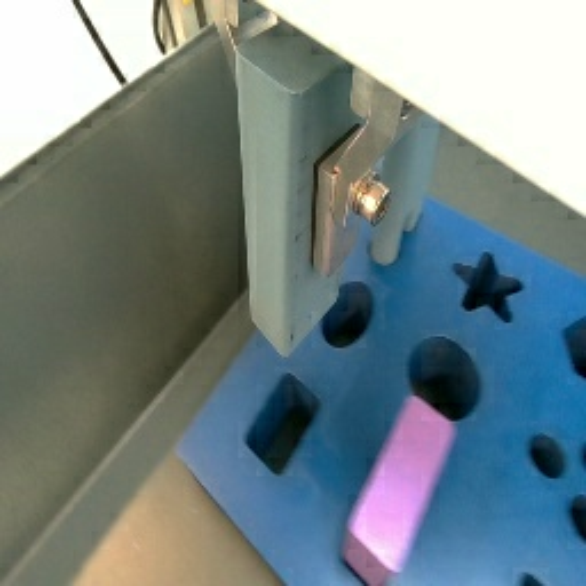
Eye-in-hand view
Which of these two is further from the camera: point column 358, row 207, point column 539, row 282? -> point column 539, row 282
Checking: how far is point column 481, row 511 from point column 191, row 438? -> 16.0 centimeters
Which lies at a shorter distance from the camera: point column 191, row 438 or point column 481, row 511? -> point column 481, row 511
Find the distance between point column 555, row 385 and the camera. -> 20.7 centimeters
